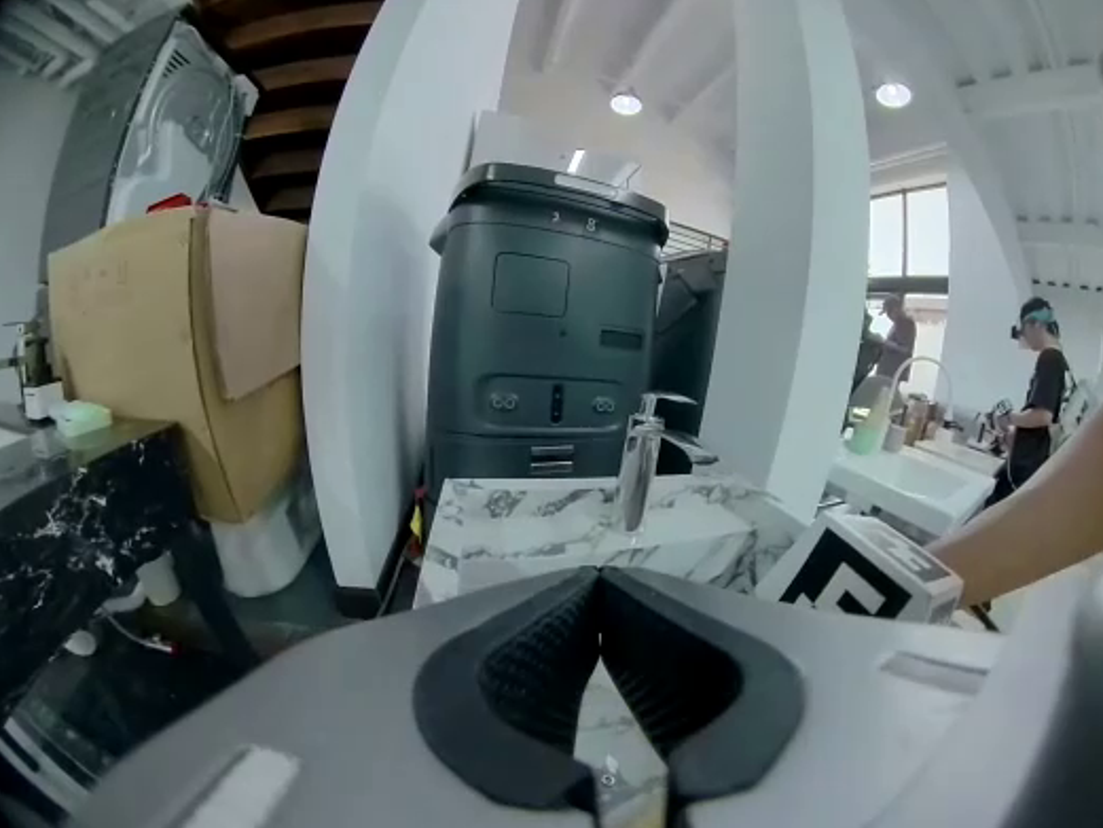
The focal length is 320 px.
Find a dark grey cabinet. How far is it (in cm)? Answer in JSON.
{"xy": [545, 335], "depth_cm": 66.3}
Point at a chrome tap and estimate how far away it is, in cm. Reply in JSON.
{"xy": [638, 469], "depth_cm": 36.1}
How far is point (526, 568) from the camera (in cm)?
31.1
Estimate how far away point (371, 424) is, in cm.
62.8
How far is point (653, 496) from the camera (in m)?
0.445
